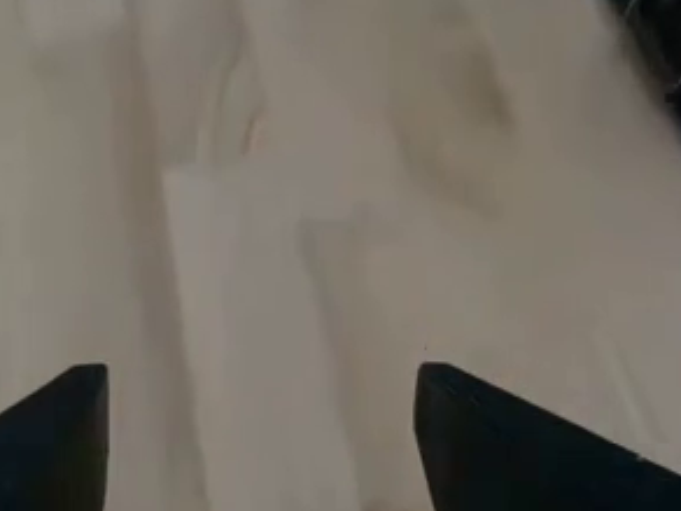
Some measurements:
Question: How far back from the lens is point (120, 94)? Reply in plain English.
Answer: In camera coordinates, point (120, 94) has a depth of 301 mm.

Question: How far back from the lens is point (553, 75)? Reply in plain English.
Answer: In camera coordinates, point (553, 75) has a depth of 322 mm.

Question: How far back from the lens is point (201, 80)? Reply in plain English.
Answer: In camera coordinates, point (201, 80) has a depth of 308 mm.

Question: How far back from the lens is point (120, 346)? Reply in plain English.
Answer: In camera coordinates, point (120, 346) has a depth of 249 mm.

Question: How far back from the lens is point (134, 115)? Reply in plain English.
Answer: In camera coordinates, point (134, 115) has a depth of 296 mm.

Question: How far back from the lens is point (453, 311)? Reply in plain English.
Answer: In camera coordinates, point (453, 311) has a depth of 267 mm.

